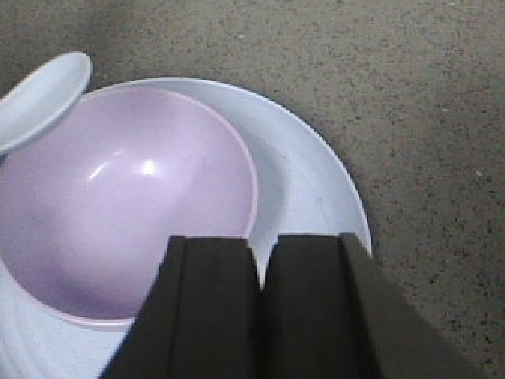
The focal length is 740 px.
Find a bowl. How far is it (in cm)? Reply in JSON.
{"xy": [143, 167], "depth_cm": 42.6}
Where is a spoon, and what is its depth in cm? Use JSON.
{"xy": [45, 93], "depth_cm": 31.8}
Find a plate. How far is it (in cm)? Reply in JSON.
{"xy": [26, 364], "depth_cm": 36.5}
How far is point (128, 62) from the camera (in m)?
0.50
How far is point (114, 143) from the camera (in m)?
0.42
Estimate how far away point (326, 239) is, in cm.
11.3
